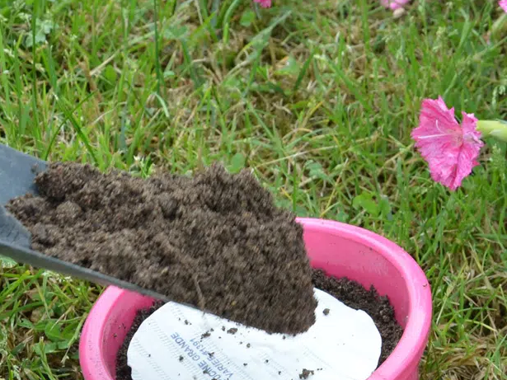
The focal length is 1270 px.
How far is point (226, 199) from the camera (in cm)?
46.8
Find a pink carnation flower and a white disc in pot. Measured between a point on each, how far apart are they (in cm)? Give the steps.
Pink carnation flower: at (447, 143), depth ≈ 51.6 cm
White disc in pot: at (248, 363), depth ≈ 51.1 cm
Gap in the image plane ≈ 12.1 cm
Depth gap = 51.6 − 51.1 = 0.5 cm
Distance = √(gap in the image plane² + depth gap²) = √(12.1² + 0.5²) = 12.1 cm
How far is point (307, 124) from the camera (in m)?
0.668
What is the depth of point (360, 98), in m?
0.644
